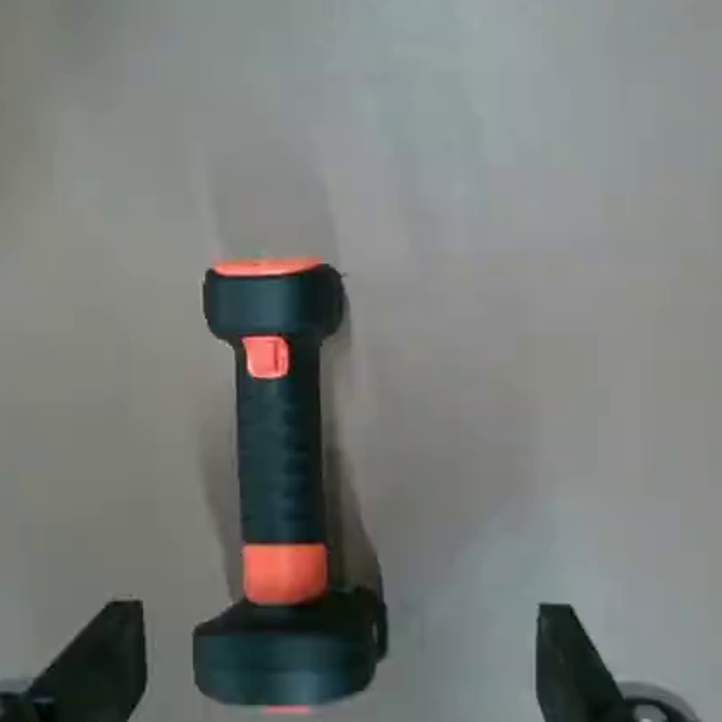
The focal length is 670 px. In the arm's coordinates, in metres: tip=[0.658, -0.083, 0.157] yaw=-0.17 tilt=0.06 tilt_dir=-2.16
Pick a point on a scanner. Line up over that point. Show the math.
Scanner: at (276, 476)
Where the gripper would land: (376, 446)
Error right in the image: about -0.032 m
Error up in the image: about 0.007 m (as if seen from straight overhead; perspective puts the point's pixel below the landing spot)
Image right, in the arm's axes = (cos(yaw), sin(yaw)) = (cos(-0.17), sin(-0.17)) = (0.986, -0.169)
Image up, in the arm's axes = (-sin(yaw), cos(yaw)) = (0.169, 0.986)
Move = error right * image right + error up * image up = -0.032 * (0.986, -0.169) + 0.007 * (0.169, 0.986) = (-0.030, 0.012) m
Goal = tip + move = (0.658, -0.083) + (-0.030, 0.012) = (0.628, -0.071) m
Length of the move = sqrt((-0.030)^2 + 0.012^2) = 0.032 m
Lined up before the move (within 0.02 m)? 0.032 >= 0.02, so no
